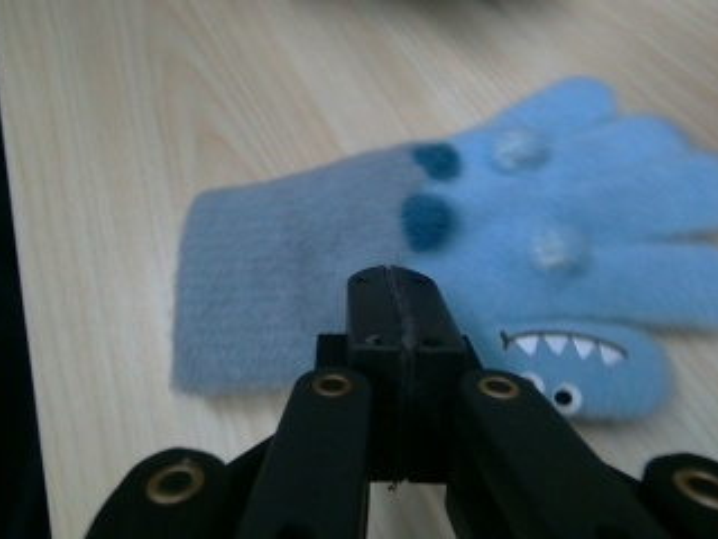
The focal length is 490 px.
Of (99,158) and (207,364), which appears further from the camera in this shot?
(99,158)

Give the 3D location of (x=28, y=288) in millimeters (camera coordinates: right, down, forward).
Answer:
(-101, 6, 143)

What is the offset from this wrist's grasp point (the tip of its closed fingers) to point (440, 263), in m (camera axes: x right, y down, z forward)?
(0.016, -0.010, 0.010)

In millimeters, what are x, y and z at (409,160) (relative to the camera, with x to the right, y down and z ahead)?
(14, -30, 136)

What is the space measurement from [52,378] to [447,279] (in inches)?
4.33

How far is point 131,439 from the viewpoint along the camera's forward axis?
12.0cm

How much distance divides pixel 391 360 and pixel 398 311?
13mm

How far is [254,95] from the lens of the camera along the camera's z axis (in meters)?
0.159

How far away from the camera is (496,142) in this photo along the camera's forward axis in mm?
133

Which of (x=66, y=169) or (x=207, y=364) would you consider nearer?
(x=207, y=364)

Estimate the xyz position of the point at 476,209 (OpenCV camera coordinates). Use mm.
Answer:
(31, -16, 130)

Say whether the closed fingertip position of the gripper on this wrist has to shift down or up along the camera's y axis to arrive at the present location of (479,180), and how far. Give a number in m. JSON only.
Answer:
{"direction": "up", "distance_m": 0.032}

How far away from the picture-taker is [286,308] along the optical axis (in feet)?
0.406

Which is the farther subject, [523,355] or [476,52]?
[476,52]

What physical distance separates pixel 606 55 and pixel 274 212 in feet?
0.347

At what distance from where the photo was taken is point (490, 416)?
6.3cm

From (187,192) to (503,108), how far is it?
0.097 meters

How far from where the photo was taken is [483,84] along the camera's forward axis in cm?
14.6

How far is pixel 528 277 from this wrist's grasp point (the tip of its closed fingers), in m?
0.039

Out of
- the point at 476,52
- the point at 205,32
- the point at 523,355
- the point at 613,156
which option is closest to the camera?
the point at 523,355

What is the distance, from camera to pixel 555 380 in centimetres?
10.5

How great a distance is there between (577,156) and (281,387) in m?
0.097

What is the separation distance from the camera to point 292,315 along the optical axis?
123 millimetres

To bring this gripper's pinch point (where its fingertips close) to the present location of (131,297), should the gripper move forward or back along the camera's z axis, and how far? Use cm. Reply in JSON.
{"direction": "forward", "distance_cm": 2.4}

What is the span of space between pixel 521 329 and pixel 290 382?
2.14 inches

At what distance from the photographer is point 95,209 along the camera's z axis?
15.1cm

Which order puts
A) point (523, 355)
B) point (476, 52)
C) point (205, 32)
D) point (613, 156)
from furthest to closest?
point (205, 32)
point (476, 52)
point (613, 156)
point (523, 355)
